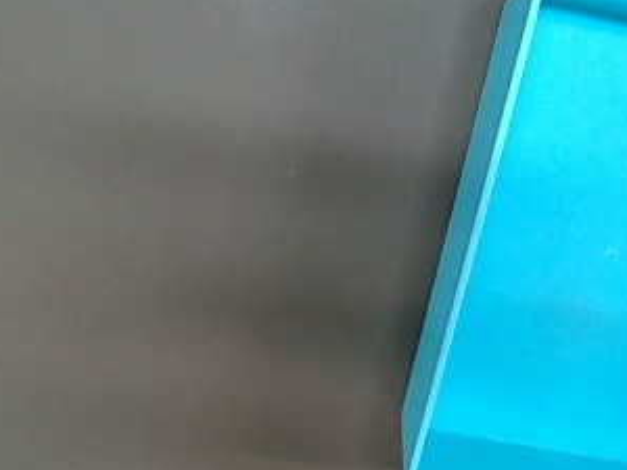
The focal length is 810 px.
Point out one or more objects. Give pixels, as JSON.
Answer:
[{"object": "bin", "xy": [479, 264]}]

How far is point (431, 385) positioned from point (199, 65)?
9.43 inches

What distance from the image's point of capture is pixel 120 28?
49.8cm

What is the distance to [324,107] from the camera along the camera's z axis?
512 mm

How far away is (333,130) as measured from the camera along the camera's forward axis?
0.516 meters

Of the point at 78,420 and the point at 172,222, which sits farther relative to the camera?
the point at 78,420

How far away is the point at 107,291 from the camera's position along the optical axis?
1.785 ft

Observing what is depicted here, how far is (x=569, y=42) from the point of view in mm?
500

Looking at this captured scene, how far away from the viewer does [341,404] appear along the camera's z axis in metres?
0.568

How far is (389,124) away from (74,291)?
237 millimetres

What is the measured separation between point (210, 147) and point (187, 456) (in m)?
0.225

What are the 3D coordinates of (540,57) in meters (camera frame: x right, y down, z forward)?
(0.141, -0.110, 0.503)

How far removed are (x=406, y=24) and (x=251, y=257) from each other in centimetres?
17.9

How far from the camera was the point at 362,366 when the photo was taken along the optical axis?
56.0 cm

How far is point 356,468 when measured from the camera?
58.2 centimetres

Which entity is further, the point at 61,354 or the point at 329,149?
the point at 61,354

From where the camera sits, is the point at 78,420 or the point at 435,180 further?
the point at 78,420

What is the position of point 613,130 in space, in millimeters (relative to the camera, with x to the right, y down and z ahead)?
(192, -67, 515)
